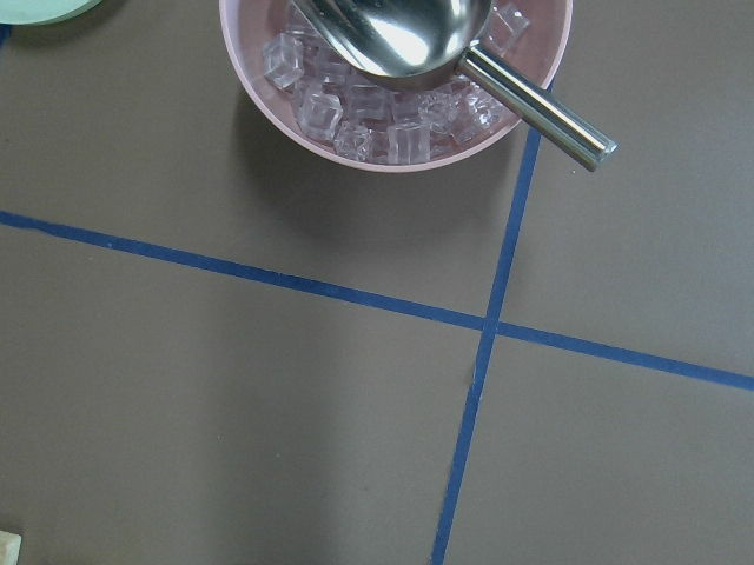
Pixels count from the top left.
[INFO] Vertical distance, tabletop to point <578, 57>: 0 centimetres.
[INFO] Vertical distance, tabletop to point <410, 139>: 6 centimetres.
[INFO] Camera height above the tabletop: 41 centimetres.
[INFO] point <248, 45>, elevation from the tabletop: 7 centimetres.
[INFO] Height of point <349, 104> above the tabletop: 5 centimetres.
